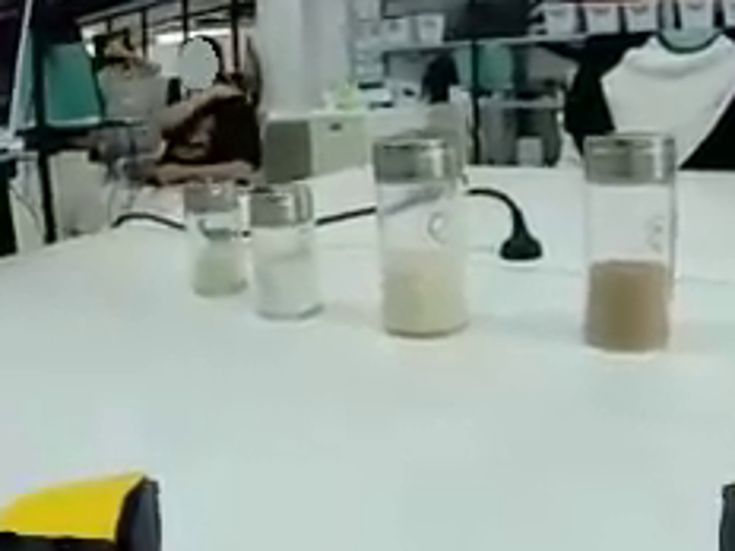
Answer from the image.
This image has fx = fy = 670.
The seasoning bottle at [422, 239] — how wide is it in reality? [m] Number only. 0.050
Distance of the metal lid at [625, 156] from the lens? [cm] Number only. 35.7
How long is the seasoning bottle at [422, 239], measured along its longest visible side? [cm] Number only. 12.3
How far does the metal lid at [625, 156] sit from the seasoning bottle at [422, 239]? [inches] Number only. 5.1
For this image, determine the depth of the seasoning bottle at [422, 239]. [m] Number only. 0.402
